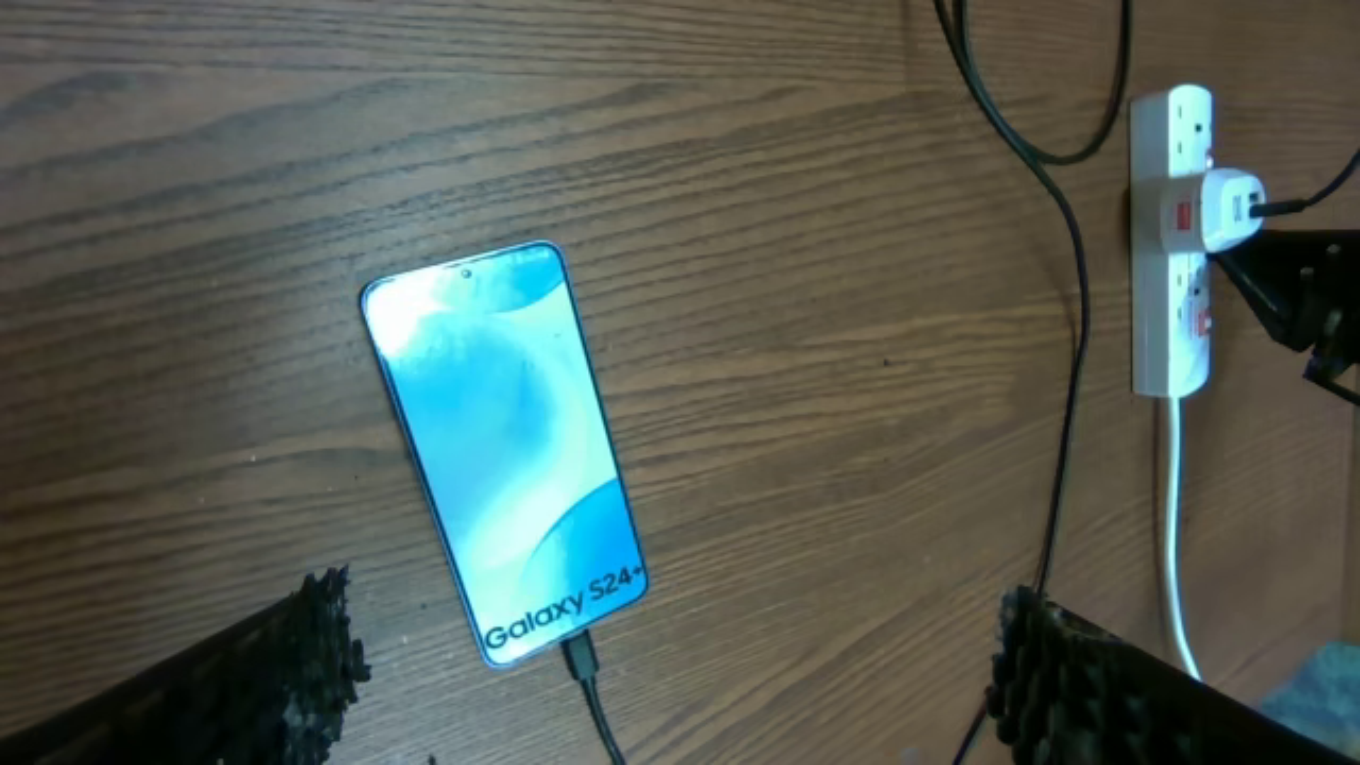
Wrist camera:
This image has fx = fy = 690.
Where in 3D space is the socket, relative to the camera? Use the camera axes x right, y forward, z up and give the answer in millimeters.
(314, 439, 172)

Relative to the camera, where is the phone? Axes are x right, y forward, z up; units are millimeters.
(-76, 255, 23)

